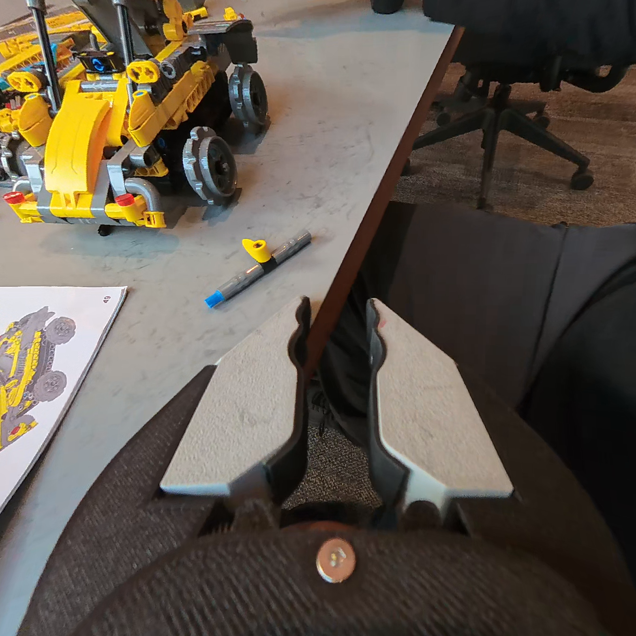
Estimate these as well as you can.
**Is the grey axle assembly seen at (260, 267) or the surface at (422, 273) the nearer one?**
The grey axle assembly seen at (260, 267)

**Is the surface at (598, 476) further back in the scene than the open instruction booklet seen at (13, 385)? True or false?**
False

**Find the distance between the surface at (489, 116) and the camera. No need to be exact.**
Approximately 108 cm

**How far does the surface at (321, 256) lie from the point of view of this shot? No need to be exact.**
Approximately 17 cm

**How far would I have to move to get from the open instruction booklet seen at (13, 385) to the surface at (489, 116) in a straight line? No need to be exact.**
Approximately 137 cm

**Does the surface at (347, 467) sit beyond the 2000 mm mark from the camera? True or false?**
False

